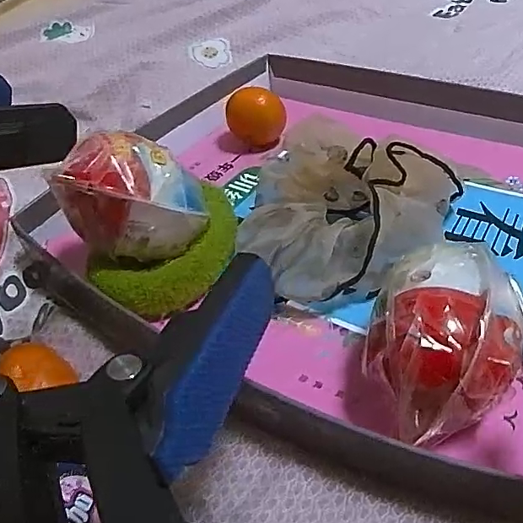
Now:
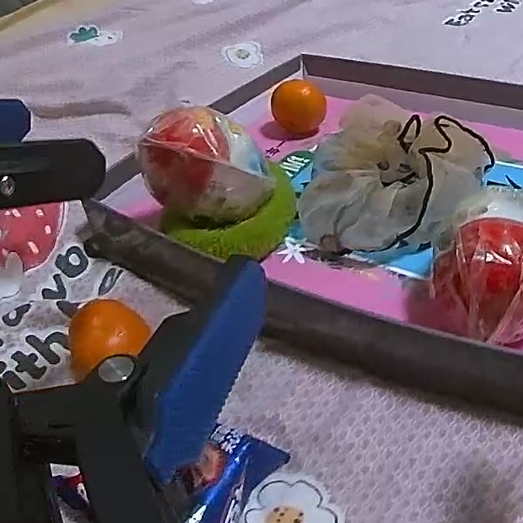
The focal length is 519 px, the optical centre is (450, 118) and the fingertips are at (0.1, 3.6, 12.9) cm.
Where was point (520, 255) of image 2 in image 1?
[463, 339]
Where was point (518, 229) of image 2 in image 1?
[464, 304]
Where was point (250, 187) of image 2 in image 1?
[176, 225]
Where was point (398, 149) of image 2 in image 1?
[349, 177]
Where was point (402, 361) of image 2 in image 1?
[331, 441]
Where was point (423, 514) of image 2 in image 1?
out of view
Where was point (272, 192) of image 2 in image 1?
[206, 226]
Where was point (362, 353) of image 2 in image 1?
[286, 428]
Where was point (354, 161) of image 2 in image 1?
[298, 191]
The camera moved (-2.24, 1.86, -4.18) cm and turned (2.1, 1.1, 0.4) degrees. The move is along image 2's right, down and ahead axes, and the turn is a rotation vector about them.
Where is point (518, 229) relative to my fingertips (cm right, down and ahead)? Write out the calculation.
Same point in image 1: (464, 304)
Lens distortion: small
Corrected for the turn = (464, 304) rotated by (-2.1, -1.1, -0.4) degrees = (456, 326)
Parallax in y = 326 - 229 = 97 px
Pixels from centre = 326 - 118 = 208 px
Depth = (focal length × move down - pixels from centre × move ahead) / parallax = (519 × 1.86 - 208 × (-4.18)) / 97 = (965.34 - (-869.44)) / 97 = 1834.78 / 97 = 18.9 cm
Right of the camera = (x - centre x) × depth / focal length = (518 - 450) × 18.9 / 519 = 2.5 cm
Down from the camera = (y - centre y) × depth / focal length = (229 - 118) × 18.9 / 519 = 4.0 cm
Offset = (right, down, depth) - fingertips = (2.5, 4.0, 18.9) - (0.1, 3.6, 12.9) = (2.4, 0.4, 6.0) cm
Between the fingers? no
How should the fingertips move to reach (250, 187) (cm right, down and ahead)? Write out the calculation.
Same point in image 1: (176, 225)
Lens distortion: too large to triangulate
Depth by eye ≈ 22.3 cm
Right of the camera ≈ -9.1 cm
Down from the camera ≈ 3.1 cm
Offset = (right, down, depth) - fingertips = (-9.1, 3.1, 22.3) - (0.1, 3.6, 12.9) = (-9.2, -0.5, 9.4) cm
Between the fingers? no
